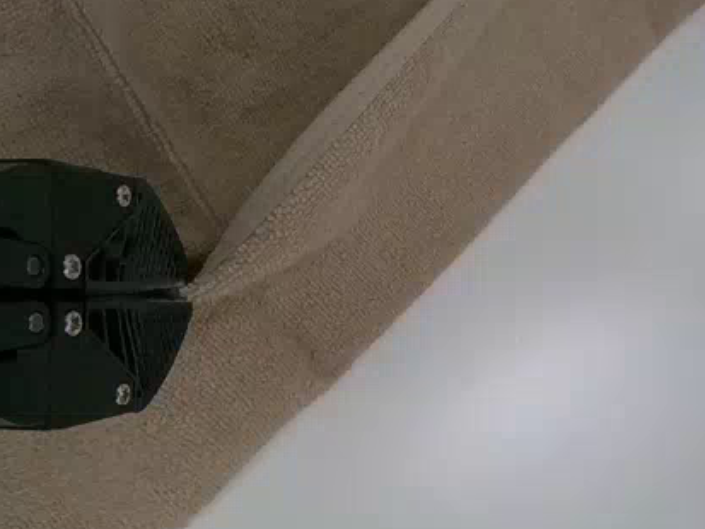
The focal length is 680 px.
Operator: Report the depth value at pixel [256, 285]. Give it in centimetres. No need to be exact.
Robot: It's 29 cm away.
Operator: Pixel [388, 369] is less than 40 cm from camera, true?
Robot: yes
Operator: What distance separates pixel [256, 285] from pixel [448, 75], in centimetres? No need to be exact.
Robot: approx 13 cm
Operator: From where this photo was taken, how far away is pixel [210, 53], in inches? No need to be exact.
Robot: Roughly 11 in from the viewpoint.
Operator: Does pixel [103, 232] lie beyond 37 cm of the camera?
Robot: no
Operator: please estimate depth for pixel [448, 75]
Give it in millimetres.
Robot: It's about 318 mm away.
